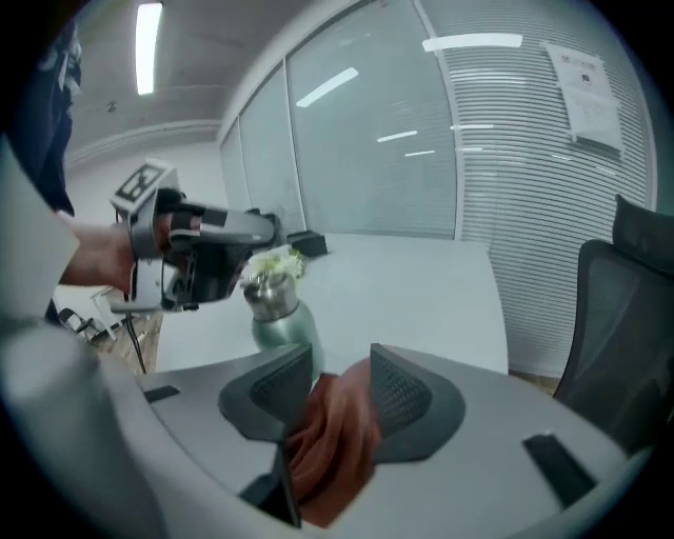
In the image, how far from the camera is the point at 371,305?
1.027 ft

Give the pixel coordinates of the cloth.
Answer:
[332,437]

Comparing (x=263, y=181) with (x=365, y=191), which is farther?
(x=263, y=181)

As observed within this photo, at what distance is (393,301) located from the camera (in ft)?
1.036

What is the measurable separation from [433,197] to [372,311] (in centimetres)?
66.8

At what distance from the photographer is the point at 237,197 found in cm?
208.8

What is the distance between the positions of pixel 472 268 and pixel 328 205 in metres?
0.949

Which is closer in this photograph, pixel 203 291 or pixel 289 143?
pixel 203 291

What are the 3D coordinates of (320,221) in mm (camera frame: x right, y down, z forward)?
(-163, -352, 1181)

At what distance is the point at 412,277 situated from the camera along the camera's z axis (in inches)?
15.57

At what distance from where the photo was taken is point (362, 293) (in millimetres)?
358

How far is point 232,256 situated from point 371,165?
877 millimetres

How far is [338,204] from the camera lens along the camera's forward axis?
1023mm

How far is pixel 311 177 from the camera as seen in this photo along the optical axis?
1072mm

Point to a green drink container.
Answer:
[282,321]

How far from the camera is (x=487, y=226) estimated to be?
1.788ft

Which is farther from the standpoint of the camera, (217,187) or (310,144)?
(217,187)

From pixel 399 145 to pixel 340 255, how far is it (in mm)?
626

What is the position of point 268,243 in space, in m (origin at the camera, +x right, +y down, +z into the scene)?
(-0.081, -0.026, 0.164)
